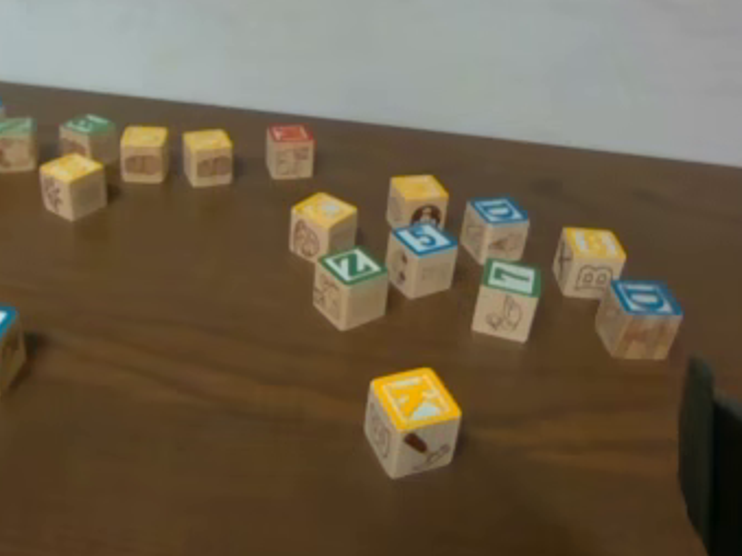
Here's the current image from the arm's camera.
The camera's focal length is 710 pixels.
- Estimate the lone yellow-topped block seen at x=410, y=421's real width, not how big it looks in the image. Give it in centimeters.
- Somewhere near 4.2 centimeters.
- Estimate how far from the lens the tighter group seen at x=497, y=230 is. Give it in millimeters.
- 430 millimeters, roughly.
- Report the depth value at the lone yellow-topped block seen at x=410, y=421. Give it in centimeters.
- The depth is 28.9 centimeters.
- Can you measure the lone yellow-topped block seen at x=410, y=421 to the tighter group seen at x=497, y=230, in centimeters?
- Somewhere around 17.5 centimeters.
